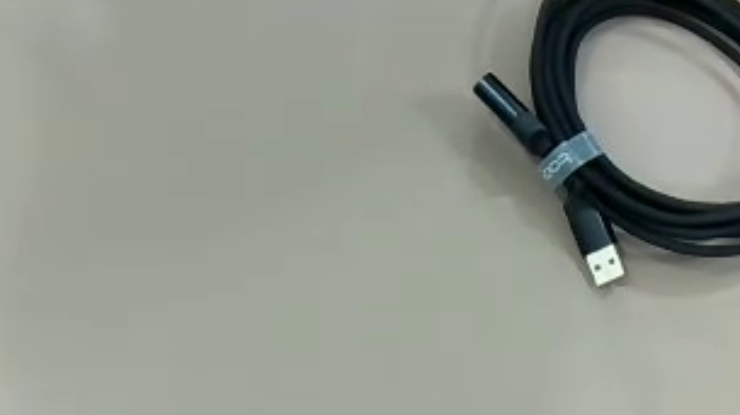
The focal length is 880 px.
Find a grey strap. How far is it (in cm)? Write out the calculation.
Location: (581, 151)
Endpoints: (545, 177), (594, 137)
Span in the image = √((594 - 545)² + (177 - 137)²) = 63 px
True span ≈ 2.3 cm
Depth = focal length × true span / span in the image = 880 × 2.3 / 63 = 32.1 cm
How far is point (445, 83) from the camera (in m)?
0.34
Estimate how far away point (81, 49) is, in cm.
34.0
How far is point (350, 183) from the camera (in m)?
0.32
